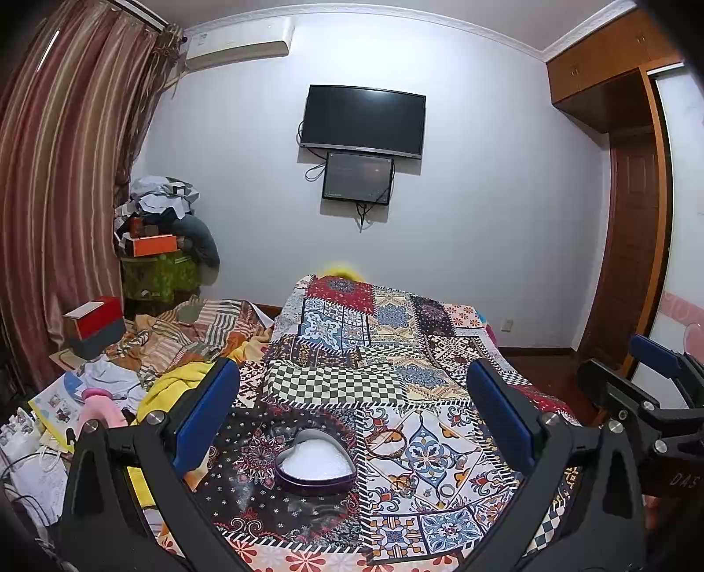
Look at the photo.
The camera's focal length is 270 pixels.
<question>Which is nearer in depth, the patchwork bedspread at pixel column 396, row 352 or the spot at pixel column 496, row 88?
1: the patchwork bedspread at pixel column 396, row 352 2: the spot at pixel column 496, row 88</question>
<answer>1: the patchwork bedspread at pixel column 396, row 352</answer>
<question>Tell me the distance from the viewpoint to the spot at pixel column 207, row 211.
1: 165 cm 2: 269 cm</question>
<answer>1: 165 cm</answer>
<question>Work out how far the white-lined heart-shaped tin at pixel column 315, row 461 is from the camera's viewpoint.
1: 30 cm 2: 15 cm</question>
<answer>1: 30 cm</answer>
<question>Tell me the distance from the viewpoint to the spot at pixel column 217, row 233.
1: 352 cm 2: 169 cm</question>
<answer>2: 169 cm</answer>
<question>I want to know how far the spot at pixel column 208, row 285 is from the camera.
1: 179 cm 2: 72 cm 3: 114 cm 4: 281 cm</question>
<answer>1: 179 cm</answer>
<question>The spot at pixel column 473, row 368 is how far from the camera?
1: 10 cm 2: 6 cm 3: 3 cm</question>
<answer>1: 10 cm</answer>
